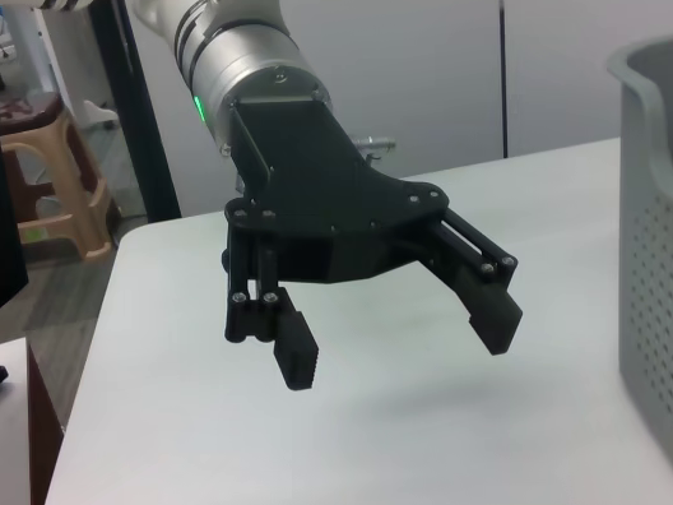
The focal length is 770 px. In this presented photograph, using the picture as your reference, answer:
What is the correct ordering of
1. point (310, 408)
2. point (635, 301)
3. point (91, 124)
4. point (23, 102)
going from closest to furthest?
1. point (635, 301)
2. point (310, 408)
3. point (23, 102)
4. point (91, 124)

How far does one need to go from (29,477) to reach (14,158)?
168.4cm

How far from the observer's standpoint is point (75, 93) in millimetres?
2954

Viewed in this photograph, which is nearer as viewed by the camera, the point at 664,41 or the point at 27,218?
the point at 664,41

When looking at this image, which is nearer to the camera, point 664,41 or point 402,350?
point 664,41

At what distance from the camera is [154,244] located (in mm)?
731

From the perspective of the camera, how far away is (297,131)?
36.5 cm

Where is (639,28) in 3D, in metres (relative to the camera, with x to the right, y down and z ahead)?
(0.309, -0.228, 0.807)

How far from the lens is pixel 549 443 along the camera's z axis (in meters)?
0.42

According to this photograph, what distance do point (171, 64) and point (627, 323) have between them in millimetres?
566

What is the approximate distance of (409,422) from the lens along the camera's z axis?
1.496 feet

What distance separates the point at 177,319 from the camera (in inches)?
23.73

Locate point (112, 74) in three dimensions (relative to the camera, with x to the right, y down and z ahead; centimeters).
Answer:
(-28.4, -22.6, 99.2)

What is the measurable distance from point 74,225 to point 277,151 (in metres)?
1.96

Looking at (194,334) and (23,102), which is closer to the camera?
(194,334)

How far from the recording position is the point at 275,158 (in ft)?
1.14

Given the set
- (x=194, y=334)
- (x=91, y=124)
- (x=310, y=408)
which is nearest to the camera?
(x=310, y=408)

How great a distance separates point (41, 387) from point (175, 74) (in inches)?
18.59

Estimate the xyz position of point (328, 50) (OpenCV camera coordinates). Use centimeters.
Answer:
(-0.9, -21.2, 81.9)

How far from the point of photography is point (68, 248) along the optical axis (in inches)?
96.61

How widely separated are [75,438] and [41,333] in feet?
5.39

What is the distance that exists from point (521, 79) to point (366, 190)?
561 mm

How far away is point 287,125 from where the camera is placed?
1.213ft
